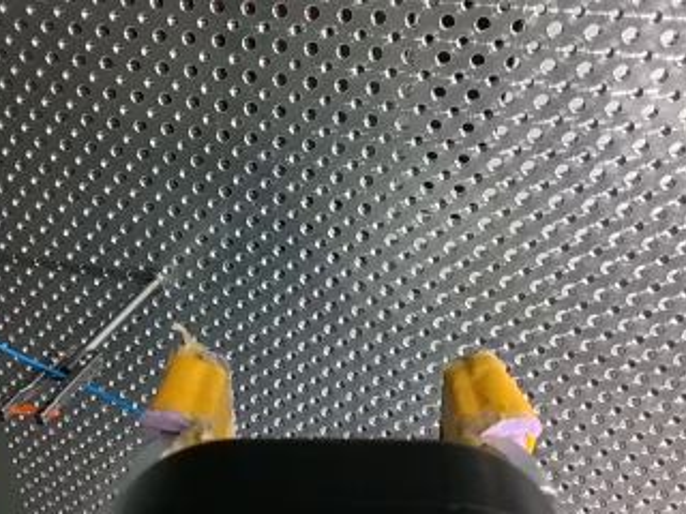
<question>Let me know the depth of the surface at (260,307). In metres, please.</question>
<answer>Somewhere near 0.489 metres.</answer>
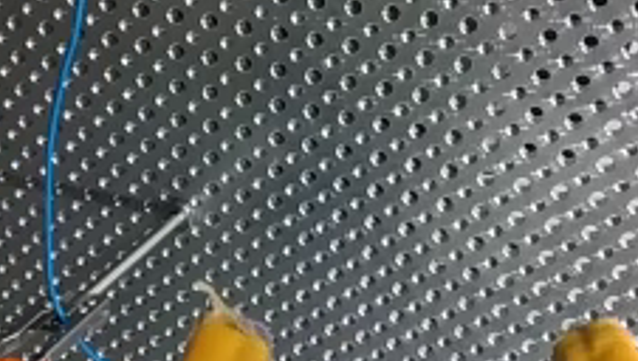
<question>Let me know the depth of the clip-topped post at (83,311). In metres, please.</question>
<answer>Somewhere near 0.419 metres.</answer>
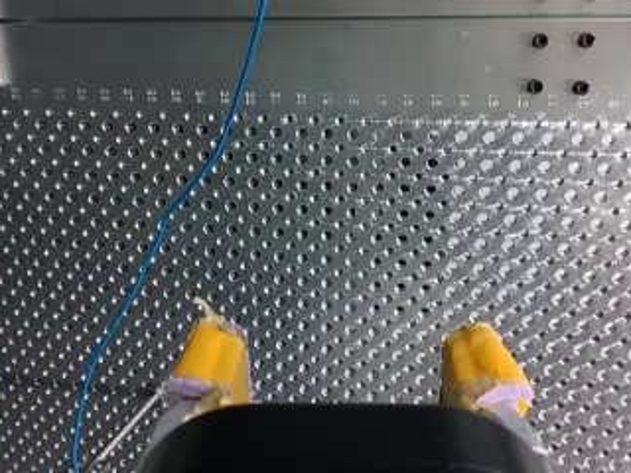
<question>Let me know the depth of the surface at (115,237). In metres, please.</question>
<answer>Somewhere near 0.514 metres.</answer>
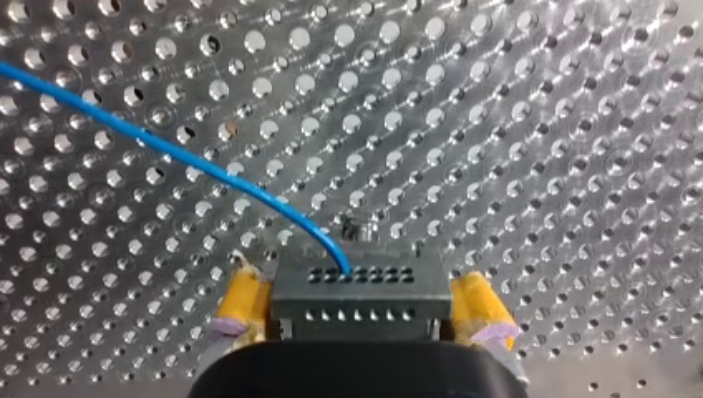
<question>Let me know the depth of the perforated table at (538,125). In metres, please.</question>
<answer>Somewhere near 0.240 metres.</answer>
